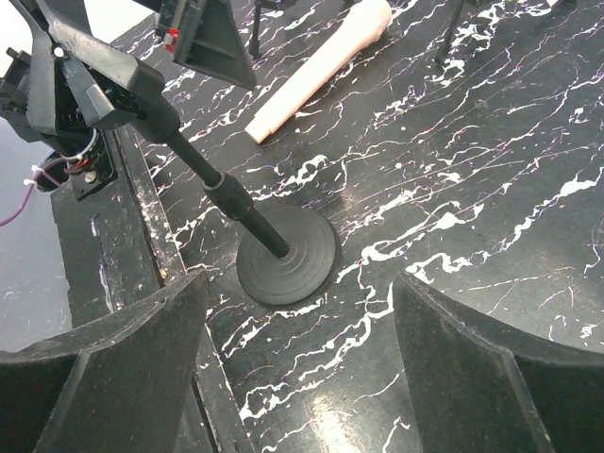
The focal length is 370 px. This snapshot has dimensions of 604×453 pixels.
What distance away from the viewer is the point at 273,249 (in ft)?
1.136

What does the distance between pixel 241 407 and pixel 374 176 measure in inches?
10.21

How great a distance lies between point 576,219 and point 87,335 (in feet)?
1.182

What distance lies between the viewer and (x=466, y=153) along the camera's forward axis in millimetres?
366

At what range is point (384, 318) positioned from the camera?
32.4cm

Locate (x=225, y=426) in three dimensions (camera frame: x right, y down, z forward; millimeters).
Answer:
(-70, 176, 331)

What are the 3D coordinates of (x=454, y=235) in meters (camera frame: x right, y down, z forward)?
(0.138, 0.005, 0.335)

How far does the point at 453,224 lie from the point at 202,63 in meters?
0.275

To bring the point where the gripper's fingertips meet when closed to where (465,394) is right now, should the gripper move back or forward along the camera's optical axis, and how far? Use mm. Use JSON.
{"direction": "back", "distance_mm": 67}

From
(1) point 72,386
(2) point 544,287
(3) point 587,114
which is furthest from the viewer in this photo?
(3) point 587,114

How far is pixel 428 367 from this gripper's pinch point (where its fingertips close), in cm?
6.1

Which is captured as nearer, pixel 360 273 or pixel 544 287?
pixel 544 287

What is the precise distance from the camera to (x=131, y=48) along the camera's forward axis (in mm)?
676

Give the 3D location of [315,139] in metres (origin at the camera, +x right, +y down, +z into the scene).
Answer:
(0.016, -0.108, 0.438)

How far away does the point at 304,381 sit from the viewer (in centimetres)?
32.3

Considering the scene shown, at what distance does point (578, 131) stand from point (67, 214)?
2.056 ft

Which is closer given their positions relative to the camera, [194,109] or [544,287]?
[544,287]

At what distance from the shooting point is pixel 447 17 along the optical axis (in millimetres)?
455

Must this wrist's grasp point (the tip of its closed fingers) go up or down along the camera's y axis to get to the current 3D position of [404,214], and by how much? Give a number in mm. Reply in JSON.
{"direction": "up", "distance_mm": 35}

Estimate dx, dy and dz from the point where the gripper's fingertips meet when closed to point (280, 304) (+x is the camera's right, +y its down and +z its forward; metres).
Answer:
(-0.019, 0.050, 0.201)

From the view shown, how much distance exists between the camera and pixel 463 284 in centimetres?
31.5

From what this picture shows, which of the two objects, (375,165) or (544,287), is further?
(375,165)

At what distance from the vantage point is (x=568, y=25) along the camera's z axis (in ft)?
1.289

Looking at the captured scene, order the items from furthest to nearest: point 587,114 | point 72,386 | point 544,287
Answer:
point 587,114, point 544,287, point 72,386

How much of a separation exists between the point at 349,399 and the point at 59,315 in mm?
368

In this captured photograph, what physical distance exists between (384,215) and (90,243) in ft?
1.256

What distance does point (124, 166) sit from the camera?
21.13 inches
